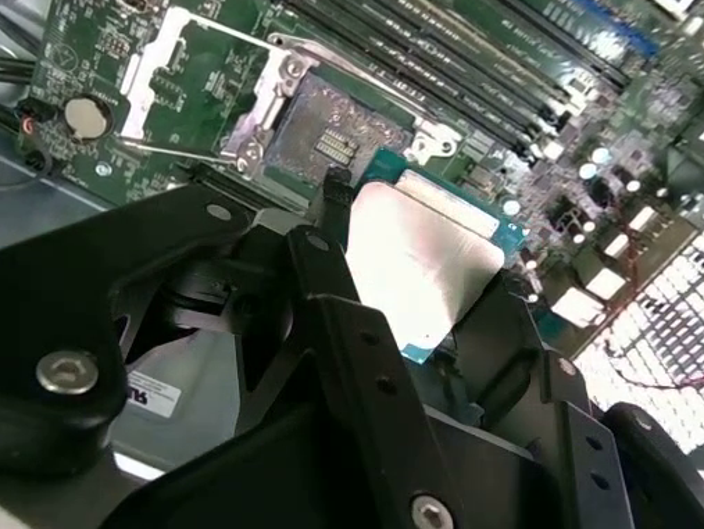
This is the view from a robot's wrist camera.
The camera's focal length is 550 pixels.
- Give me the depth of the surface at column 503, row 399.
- Measured from the camera, the surface at column 503, row 399 is 12.1 centimetres away.
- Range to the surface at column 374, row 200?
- The range from the camera to the surface at column 374, row 200 is 13.7 centimetres.
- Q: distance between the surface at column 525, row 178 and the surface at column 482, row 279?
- In the real scene, the surface at column 525, row 178 and the surface at column 482, row 279 are separated by 15.3 centimetres, point to point.
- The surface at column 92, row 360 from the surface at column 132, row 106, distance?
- The direct distance between the surface at column 92, row 360 and the surface at column 132, row 106 works out to 18.7 centimetres.
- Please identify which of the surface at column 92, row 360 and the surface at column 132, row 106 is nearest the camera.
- In the depth comparison of the surface at column 92, row 360 and the surface at column 132, row 106, the closer one is the surface at column 92, row 360.
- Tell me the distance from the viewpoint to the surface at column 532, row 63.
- The depth of the surface at column 532, row 63 is 25.3 centimetres.
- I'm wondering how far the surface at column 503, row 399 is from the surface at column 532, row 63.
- Going straight from the surface at column 532, row 63 to the surface at column 503, row 399 covers 18.7 centimetres.
